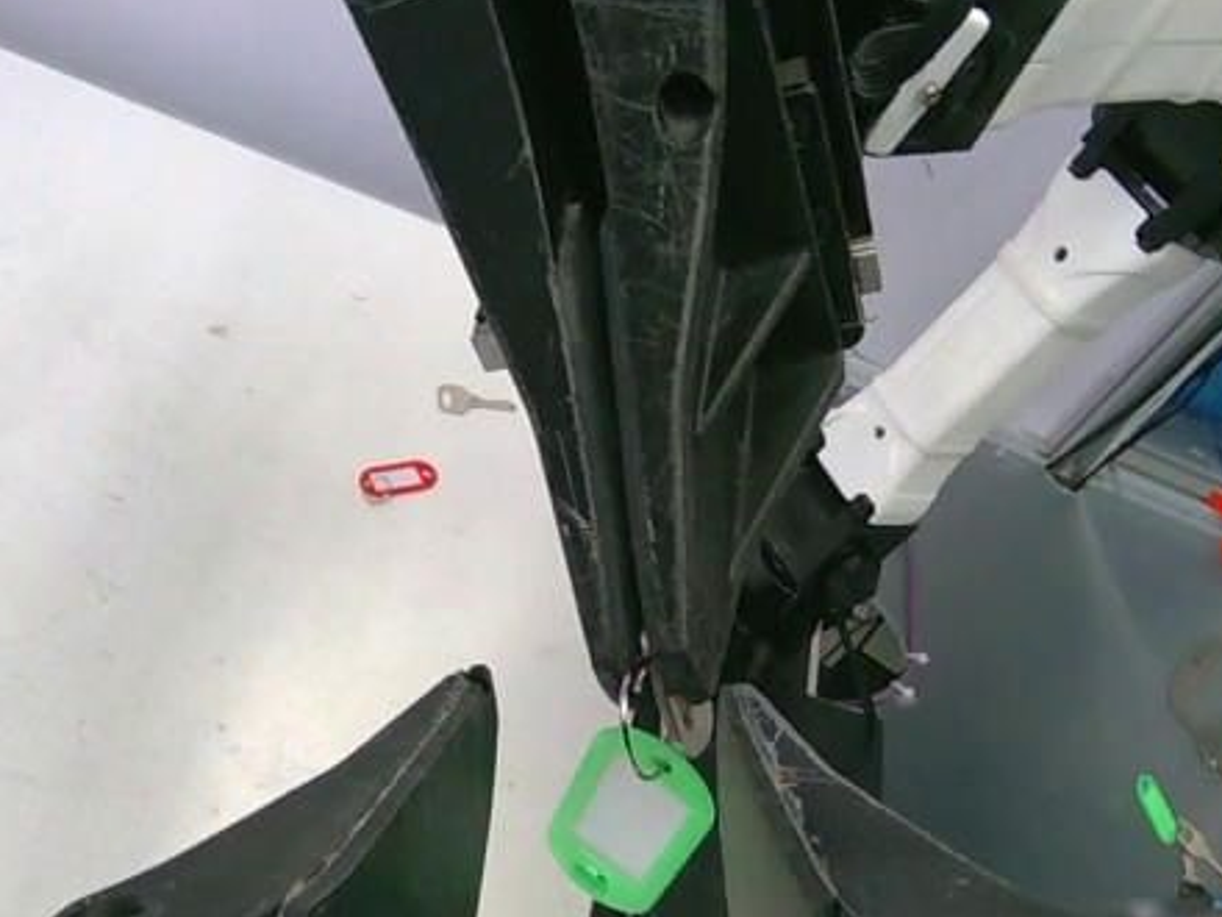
Considering only the silver key at (454, 398) and the green fob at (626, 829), is the silver key at (454, 398) in the foreground or the background? Answer: the background
If you crop this photo a little at a time from the bottom edge, which of the silver key at (454, 398) or the green fob gets cut off first? Answer: the green fob
Judging sizes from this photo as if everything were the same distance away, would you underestimate or overestimate the size of the green fob relative to the silver key at (454, 398)? Answer: overestimate
